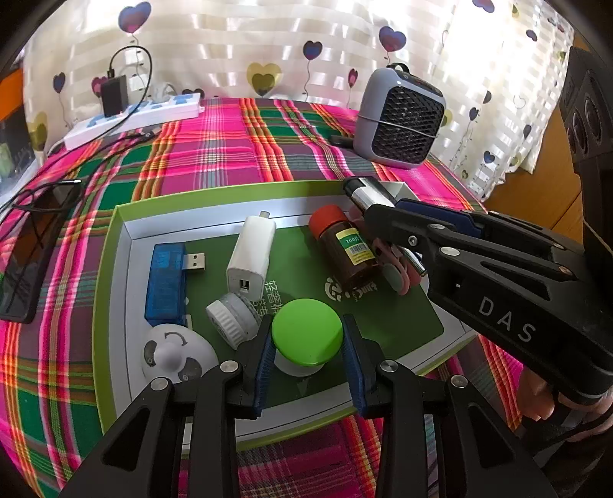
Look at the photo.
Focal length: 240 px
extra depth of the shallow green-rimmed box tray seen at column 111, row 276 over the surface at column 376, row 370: 1 inch
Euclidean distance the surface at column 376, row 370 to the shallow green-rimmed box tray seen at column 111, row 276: 6 inches
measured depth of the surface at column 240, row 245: 5 inches
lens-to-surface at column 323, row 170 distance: 10 inches
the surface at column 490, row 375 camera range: 5 inches
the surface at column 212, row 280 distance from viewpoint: 5 inches
